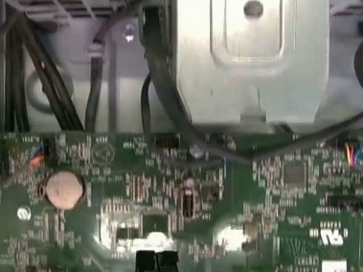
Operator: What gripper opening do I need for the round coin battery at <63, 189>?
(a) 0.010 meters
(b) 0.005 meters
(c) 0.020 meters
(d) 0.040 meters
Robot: c
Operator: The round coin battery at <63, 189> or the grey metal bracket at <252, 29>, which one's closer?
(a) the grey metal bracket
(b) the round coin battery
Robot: a
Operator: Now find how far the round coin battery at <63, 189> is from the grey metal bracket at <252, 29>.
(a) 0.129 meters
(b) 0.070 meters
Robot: a
